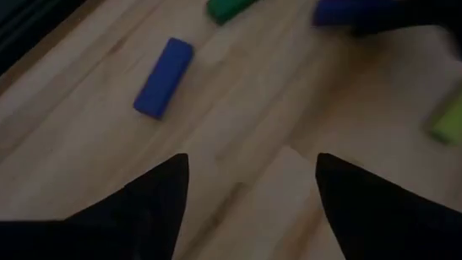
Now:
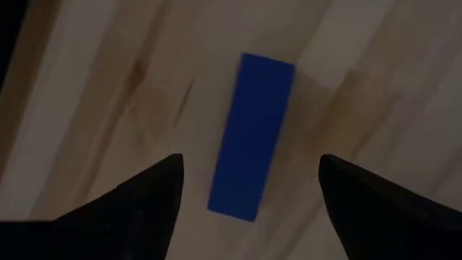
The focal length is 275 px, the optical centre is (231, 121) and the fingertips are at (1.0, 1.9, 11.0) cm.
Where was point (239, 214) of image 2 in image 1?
[151, 111]
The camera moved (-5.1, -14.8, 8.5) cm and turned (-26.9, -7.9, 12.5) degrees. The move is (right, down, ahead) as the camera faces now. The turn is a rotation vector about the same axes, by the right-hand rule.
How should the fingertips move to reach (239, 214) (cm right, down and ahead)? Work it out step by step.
Match in image 1: (151, 111)
Lens distortion: small
Corrected for the turn = (151, 111) rotated by (26.9, 7.9, -12.5) degrees = (169, -11)
Disparity in y = -11 - 214 = -225 px
Pixels from centre = -11 - 121 = -132 px
Depth = (focal length · move down - pixels from centre · move ahead) / disparity = (275 · (-14.8) - (-132) · 8.5) / (-225) = (-4070 - (-1122)) / (-225) = -2948 / (-225) = 13.1 cm
Right of the camera = (x - centre x) · depth / focal length = (239 - 231) · 13.1 / 275 = 0.4 cm
Down from the camera = (y - centre y) · depth / focal length = (214 - 121) · 13.1 / 275 = 4.4 cm
Offset = (right, down, depth) - fingertips = (0.4, 4.4, 13.1) - (1.0, 1.9, 11.0) = (-0.6, 2.5, 2.1) cm
Between the fingers? no
